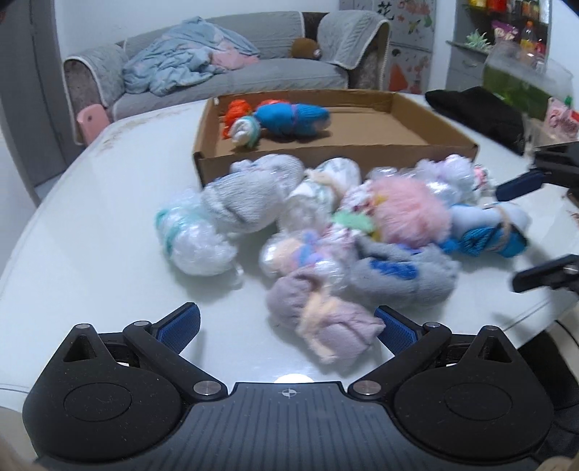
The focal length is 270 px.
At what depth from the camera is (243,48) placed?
4.294ft

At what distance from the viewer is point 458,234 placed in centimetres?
17.4

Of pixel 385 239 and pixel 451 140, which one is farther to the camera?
pixel 451 140

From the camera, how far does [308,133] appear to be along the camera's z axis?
32.6cm

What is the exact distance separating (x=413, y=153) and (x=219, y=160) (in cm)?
18.7

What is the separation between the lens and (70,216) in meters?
0.252

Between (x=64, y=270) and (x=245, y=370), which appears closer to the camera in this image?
(x=245, y=370)

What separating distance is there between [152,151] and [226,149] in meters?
0.131

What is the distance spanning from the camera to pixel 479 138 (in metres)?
0.398

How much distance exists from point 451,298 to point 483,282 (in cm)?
4.0

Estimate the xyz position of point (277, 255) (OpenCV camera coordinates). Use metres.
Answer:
(-0.007, 0.007, 0.164)

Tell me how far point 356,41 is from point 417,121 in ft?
3.324

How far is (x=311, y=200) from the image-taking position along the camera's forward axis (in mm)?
181

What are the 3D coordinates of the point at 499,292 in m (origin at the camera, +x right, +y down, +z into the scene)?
(0.169, 0.039, 0.166)

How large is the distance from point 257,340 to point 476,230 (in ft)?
0.573

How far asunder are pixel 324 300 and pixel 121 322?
14.2cm

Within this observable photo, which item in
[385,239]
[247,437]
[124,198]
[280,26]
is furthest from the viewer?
[280,26]

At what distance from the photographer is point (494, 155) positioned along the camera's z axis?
348 millimetres

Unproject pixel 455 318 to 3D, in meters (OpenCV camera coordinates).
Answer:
(0.115, 0.051, 0.156)

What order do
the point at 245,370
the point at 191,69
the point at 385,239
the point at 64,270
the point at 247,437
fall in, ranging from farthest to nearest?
the point at 191,69 → the point at 64,270 → the point at 385,239 → the point at 245,370 → the point at 247,437

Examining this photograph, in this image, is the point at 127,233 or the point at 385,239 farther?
the point at 127,233

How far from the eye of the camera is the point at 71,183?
31.0 centimetres

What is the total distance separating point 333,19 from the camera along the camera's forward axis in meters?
1.099
